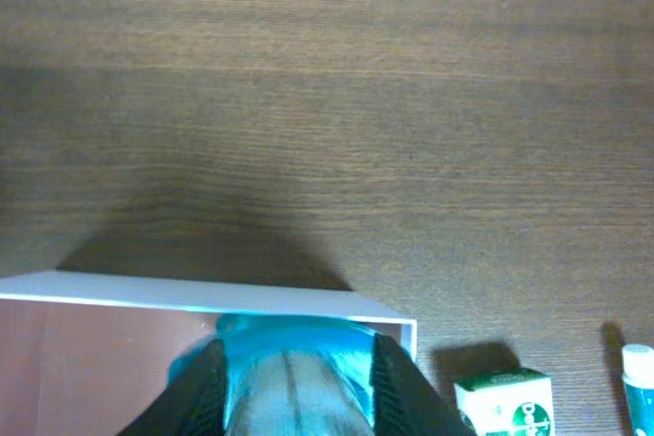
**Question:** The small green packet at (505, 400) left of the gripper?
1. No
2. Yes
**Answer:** 1

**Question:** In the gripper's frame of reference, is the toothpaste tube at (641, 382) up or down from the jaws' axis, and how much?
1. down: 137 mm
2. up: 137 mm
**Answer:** 1

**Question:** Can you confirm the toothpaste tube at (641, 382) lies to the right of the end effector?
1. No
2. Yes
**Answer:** 2

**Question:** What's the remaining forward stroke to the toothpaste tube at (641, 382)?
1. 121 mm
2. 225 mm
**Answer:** 1

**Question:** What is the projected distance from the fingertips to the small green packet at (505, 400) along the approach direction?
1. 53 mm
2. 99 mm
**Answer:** 2

